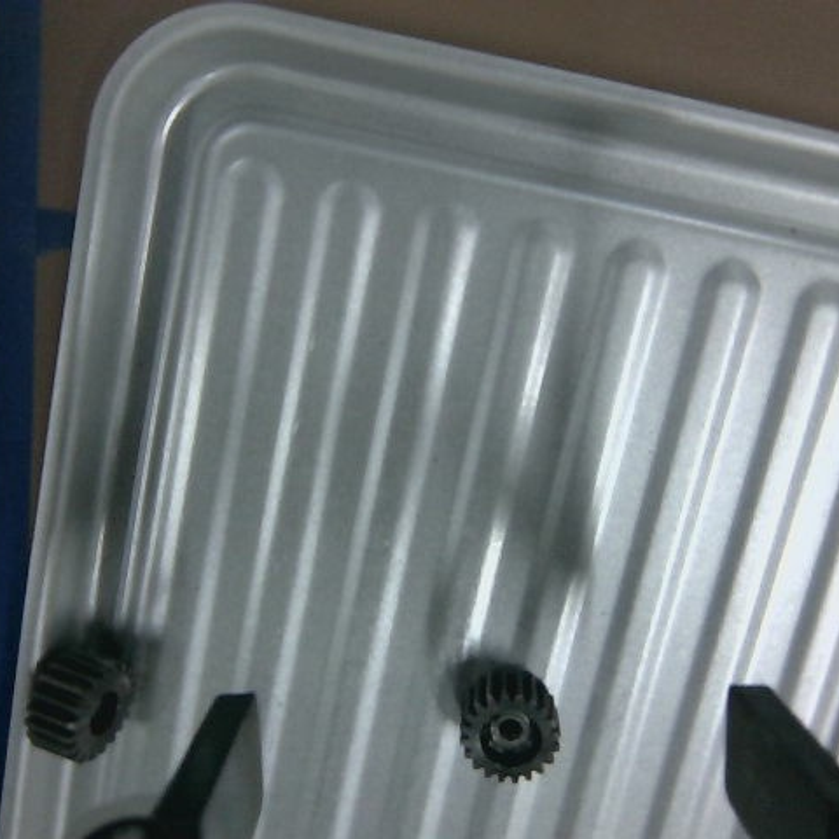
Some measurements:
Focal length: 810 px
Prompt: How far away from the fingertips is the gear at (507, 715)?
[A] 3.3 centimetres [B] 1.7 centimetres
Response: B

